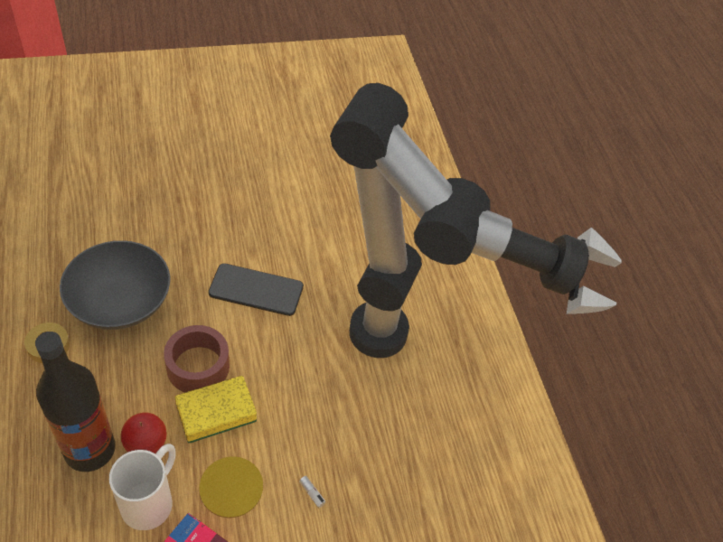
Next, the distance between the bowl at pixel (x=115, y=285) and the phone at pixel (x=256, y=289). Answer in cm. Just the number.
Answer: 24
Is the coaster at pixel (x=230, y=487) nearer than 52 cm to the camera or not? Answer yes or no.
Answer: No
Which one is deeper in the image, the bowl at pixel (x=115, y=285) or point (x=399, y=209)?
Answer: bowl at pixel (x=115, y=285)
Which one is less deep in the scene, point (x=138, y=388) or point (x=447, y=224)?
Answer: point (x=447, y=224)
Which is farther from the spot the photo was taken from, point (x=212, y=207) or point (x=380, y=323)?
Answer: point (x=212, y=207)
